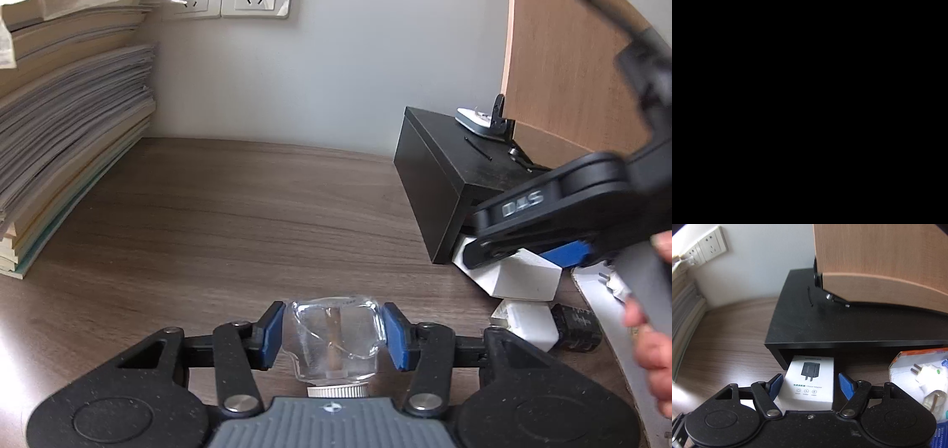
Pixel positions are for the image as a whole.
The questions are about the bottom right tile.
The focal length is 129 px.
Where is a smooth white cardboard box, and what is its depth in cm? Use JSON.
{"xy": [810, 384], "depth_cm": 11.7}
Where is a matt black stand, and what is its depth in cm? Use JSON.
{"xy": [844, 324], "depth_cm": 14.7}
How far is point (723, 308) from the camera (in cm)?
32.9
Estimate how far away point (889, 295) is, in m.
0.135
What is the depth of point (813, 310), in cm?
16.4
